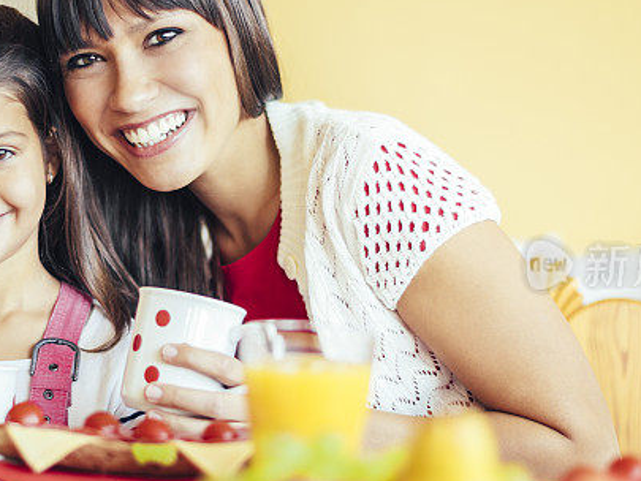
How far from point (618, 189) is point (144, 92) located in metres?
1.54

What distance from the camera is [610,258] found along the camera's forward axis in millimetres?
2606

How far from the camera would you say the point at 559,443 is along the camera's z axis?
4.29ft

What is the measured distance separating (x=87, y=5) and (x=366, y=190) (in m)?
0.43

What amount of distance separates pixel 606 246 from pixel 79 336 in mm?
1554

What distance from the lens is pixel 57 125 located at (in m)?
1.58

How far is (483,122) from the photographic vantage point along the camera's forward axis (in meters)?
2.84

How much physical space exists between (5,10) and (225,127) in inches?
13.8

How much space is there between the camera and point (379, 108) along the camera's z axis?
9.72 ft

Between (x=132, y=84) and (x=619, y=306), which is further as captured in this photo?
(x=619, y=306)

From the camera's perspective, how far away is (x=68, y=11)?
57.7 inches

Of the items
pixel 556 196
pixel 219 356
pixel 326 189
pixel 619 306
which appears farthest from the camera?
pixel 556 196

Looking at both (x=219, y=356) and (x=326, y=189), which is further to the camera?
(x=326, y=189)

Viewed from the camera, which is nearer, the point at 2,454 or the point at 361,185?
the point at 2,454

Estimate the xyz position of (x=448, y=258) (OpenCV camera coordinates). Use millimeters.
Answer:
(144, 21, 1324)

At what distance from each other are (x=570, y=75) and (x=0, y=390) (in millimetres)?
1948

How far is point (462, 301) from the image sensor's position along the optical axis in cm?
133

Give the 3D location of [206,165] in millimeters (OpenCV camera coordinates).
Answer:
(-153, -101, 1549)

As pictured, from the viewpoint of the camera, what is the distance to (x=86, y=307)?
1542mm

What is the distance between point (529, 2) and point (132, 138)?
153 cm

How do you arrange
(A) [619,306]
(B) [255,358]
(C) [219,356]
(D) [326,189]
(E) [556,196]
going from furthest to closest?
1. (E) [556,196]
2. (A) [619,306]
3. (D) [326,189]
4. (C) [219,356]
5. (B) [255,358]

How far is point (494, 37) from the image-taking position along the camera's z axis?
2.82 m

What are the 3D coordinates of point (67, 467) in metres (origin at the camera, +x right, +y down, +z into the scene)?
(-0.22, 0.20, 0.99)
